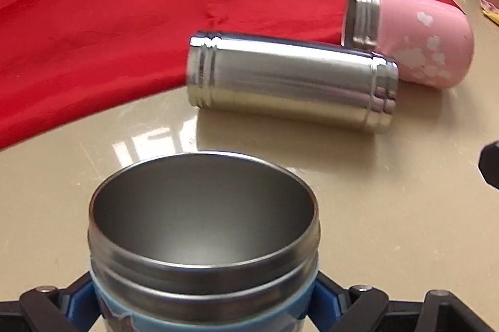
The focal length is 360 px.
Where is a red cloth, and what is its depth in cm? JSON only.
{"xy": [87, 27], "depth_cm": 33.7}
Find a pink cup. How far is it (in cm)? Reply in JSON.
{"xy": [423, 34], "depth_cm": 23.4}
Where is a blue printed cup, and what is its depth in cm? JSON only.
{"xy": [227, 305], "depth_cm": 8.7}
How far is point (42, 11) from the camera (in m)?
0.340
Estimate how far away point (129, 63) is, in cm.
32.0
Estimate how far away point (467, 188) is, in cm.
23.8
